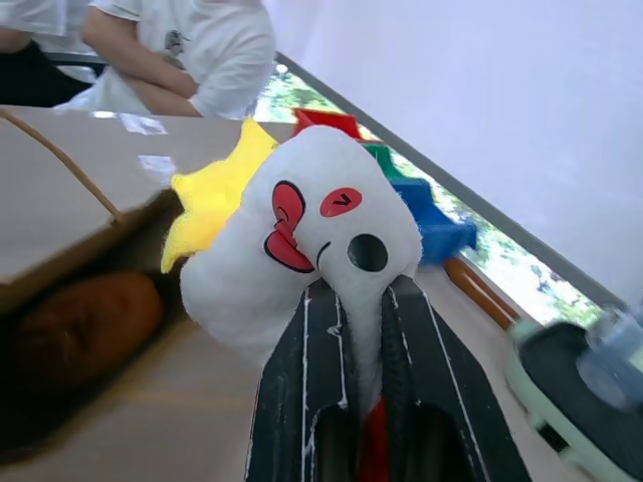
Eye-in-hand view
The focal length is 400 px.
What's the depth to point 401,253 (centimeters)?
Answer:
8.9
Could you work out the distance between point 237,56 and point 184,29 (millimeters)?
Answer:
127
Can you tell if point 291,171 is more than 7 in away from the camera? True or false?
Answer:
false
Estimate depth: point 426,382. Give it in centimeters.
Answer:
6.2
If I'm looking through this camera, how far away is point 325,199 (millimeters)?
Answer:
89
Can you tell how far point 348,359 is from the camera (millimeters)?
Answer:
66
